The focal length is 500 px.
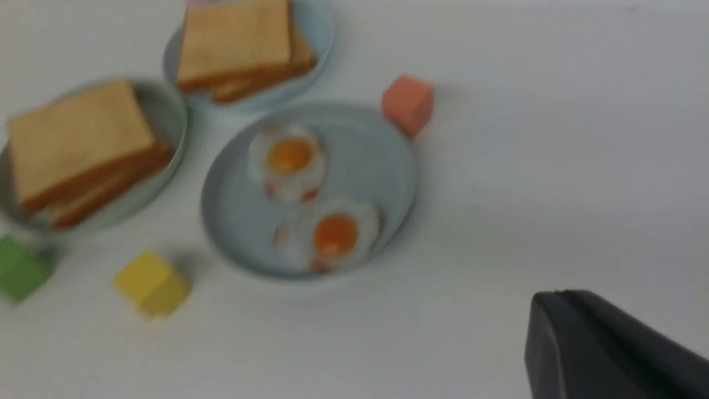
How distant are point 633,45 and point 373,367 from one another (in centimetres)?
42.8

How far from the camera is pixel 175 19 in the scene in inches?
24.40

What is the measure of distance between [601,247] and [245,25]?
42.0 centimetres

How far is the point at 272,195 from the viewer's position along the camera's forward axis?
1.491 feet

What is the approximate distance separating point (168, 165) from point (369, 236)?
21.3cm

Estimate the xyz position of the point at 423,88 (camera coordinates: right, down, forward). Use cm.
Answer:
(5.5, -11.2, 46.9)

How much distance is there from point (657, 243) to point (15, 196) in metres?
0.56

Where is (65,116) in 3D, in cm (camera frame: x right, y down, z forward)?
(-27.3, -8.4, 45.9)

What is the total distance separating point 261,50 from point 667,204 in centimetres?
40.8

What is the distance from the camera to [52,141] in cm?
44.7

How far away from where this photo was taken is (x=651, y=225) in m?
0.40

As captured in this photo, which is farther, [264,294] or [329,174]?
[329,174]

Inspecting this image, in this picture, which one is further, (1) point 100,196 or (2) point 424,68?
(2) point 424,68

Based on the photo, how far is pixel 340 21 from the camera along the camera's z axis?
60.4 cm

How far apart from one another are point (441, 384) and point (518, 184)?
0.19 meters

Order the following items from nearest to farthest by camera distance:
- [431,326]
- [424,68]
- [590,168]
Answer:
[431,326]
[590,168]
[424,68]

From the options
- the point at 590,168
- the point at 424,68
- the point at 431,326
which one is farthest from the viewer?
the point at 424,68

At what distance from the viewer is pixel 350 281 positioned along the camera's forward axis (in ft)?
1.32

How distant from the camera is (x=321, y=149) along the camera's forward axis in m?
0.48

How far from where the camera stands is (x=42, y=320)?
410 millimetres

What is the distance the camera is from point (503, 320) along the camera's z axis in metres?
0.37

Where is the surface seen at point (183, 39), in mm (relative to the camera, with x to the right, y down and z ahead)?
(-198, -185, 552)

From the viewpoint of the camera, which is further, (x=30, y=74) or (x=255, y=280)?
(x=30, y=74)
